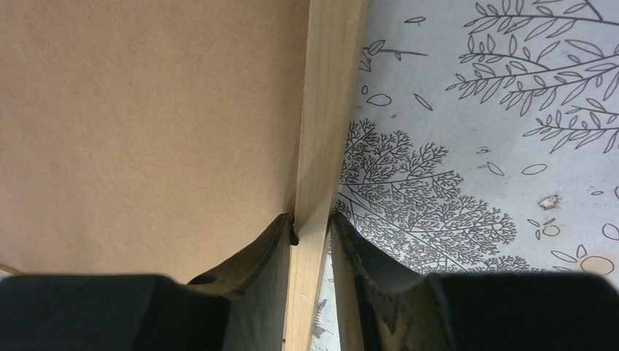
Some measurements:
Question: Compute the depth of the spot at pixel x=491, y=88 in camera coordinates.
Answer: 4.0 inches

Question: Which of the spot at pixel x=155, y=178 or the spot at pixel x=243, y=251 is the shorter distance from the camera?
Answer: the spot at pixel x=243, y=251

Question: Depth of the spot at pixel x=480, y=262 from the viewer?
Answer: 5.6 inches

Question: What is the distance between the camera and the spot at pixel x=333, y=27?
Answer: 3.9 inches

